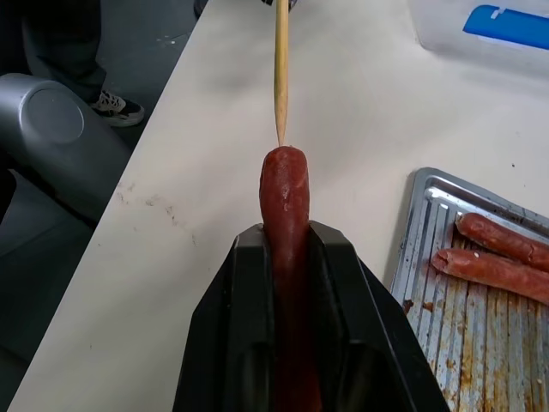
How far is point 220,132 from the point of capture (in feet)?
0.73

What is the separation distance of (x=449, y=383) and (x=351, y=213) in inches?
4.01

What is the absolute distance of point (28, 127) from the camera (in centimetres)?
29.0

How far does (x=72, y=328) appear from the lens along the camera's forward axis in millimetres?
149

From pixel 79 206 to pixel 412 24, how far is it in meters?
0.40

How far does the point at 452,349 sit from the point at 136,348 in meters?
0.16

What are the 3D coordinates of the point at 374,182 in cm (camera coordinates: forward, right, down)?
(22.4, 6.9, -1.5)

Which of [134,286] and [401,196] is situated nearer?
[134,286]

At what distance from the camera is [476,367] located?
0.563ft

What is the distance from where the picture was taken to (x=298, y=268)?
83mm

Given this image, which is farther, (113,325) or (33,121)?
(33,121)

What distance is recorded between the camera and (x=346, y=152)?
23.3 cm

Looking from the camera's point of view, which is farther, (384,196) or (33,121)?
(33,121)

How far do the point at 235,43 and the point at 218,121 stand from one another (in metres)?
0.08

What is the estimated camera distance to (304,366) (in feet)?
0.25

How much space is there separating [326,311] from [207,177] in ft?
0.50

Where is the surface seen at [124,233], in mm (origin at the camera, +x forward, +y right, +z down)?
(176, -76, 15)

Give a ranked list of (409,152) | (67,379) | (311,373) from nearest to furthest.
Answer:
(311,373) → (67,379) → (409,152)

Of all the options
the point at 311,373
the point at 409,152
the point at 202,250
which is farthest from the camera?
the point at 409,152

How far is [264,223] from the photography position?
3.54 inches

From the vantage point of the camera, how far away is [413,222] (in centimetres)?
20.5

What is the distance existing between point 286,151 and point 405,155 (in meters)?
0.17

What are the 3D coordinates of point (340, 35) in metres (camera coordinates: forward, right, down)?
(0.292, 0.062, -0.148)
